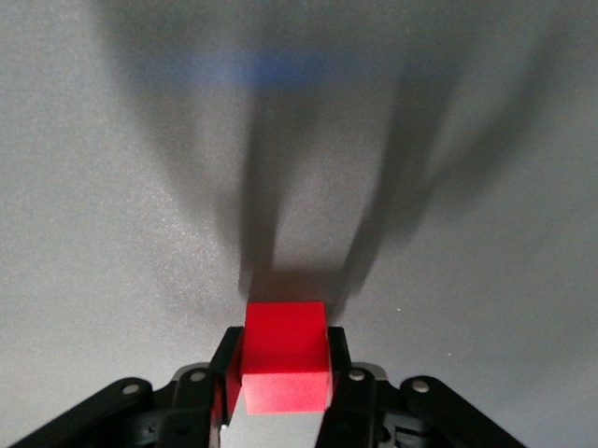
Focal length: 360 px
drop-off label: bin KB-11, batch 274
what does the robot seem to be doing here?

it seems to be gripping a red block, to pick it up or put it down.

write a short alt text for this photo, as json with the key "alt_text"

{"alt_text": "a red block held between two black gripper fingers over a plain grey surface with dark shadows"}

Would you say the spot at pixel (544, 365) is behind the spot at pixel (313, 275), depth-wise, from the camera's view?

Yes.

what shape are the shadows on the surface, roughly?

long, blurry streaks that fan out

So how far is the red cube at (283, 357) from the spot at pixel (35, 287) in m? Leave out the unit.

0.107

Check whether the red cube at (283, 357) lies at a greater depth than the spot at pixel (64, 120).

Yes.

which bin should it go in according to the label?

bin KB-11

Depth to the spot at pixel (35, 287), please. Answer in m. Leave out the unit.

0.149

